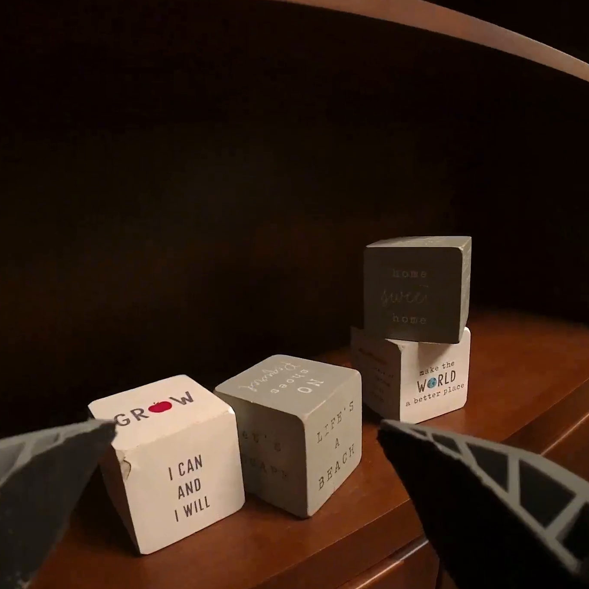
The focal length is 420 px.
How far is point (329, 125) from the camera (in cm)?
51.8
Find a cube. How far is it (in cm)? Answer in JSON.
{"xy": [297, 409], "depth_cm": 24.8}
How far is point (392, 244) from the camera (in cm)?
34.0
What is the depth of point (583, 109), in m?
0.447
